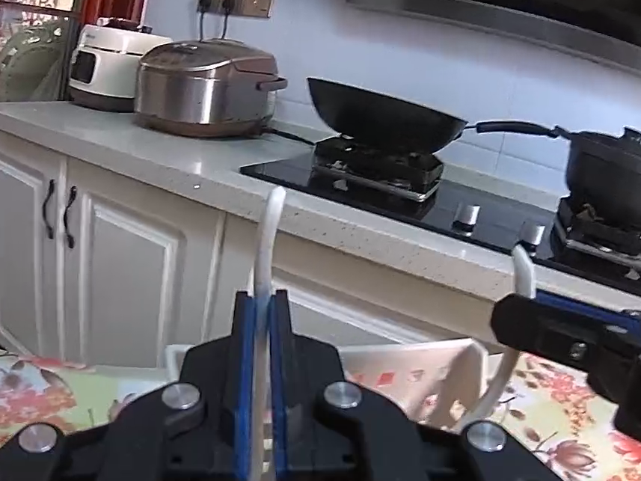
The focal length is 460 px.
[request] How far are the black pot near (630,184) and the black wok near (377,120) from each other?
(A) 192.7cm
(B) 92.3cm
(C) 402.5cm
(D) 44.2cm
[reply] D
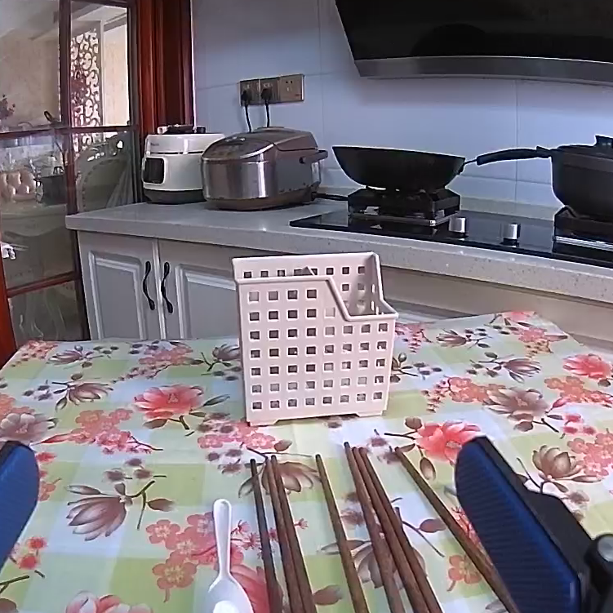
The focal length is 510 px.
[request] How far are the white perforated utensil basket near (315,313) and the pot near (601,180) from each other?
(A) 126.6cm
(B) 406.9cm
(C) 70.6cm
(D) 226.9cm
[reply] C
